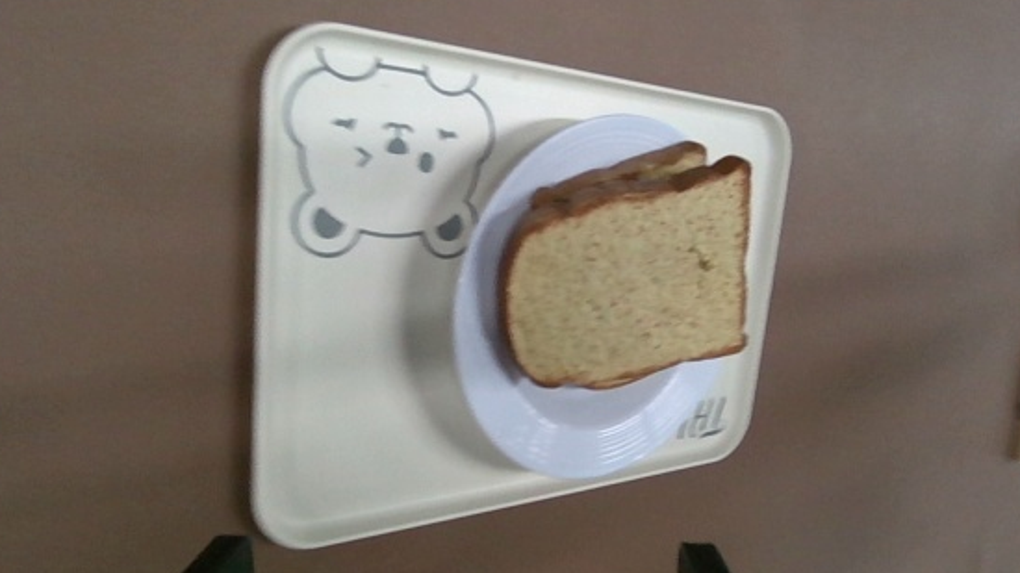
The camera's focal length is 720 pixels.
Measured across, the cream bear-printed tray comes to 26.9 cm.
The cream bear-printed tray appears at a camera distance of 37.1 cm.
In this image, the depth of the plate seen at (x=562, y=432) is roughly 44.9 cm.
